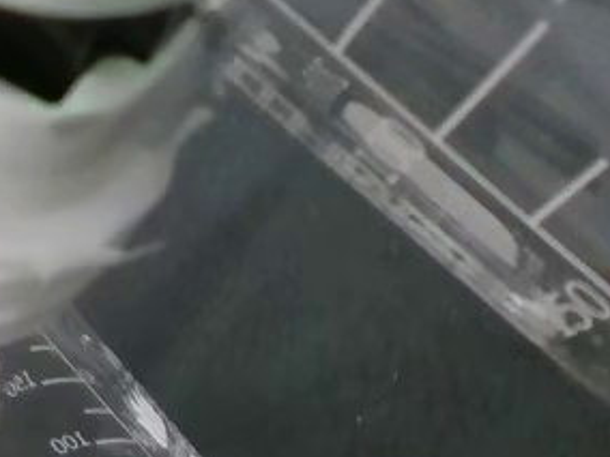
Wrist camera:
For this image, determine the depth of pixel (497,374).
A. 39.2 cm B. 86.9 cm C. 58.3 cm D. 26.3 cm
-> D
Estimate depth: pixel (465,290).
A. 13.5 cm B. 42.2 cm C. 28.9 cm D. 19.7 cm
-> C
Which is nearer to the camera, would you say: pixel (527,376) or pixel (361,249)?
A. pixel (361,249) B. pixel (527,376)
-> B
